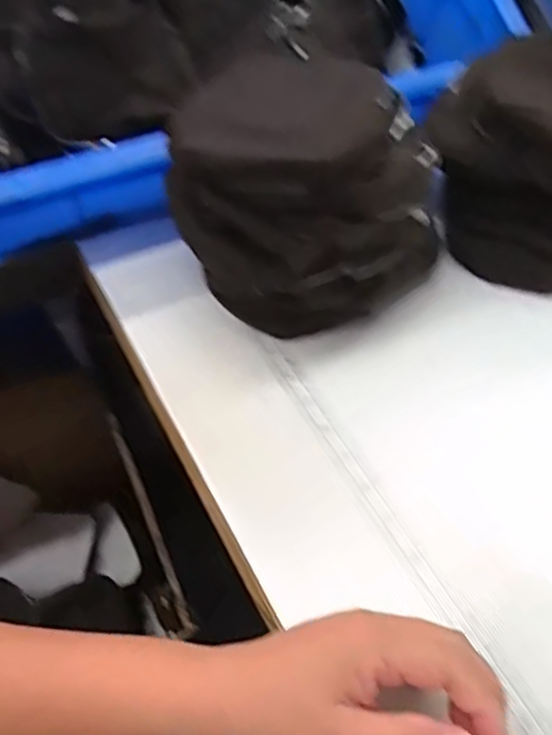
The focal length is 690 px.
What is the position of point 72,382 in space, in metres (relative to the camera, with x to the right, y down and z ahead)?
(-0.225, 0.017, 0.765)

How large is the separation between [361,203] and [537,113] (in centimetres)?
17.6

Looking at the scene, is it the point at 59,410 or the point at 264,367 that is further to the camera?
the point at 59,410

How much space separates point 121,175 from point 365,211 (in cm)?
21.5

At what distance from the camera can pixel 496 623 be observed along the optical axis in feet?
1.257

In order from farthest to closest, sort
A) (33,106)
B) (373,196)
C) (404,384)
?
(33,106), (404,384), (373,196)

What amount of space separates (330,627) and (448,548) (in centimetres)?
12.8

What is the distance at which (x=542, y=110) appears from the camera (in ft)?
1.672

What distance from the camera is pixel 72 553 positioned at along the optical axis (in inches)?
33.07

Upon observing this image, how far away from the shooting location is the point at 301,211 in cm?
42.6

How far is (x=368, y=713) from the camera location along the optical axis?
28.6cm

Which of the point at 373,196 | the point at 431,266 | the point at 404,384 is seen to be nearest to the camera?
the point at 373,196

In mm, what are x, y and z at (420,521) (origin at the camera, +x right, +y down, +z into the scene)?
(91, 98, 424)

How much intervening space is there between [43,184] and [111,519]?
49.0cm

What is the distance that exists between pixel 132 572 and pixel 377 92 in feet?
2.057

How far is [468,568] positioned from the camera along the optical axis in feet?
1.331

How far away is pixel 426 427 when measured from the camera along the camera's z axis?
18.31 inches

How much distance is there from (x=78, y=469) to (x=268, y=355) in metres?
0.435

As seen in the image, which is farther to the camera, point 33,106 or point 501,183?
point 33,106

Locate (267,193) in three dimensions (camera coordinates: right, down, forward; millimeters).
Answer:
(-5, -104, 420)

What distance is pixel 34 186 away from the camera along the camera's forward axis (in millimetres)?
501

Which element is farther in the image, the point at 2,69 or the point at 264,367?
the point at 2,69

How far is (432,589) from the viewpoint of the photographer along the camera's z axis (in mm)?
397
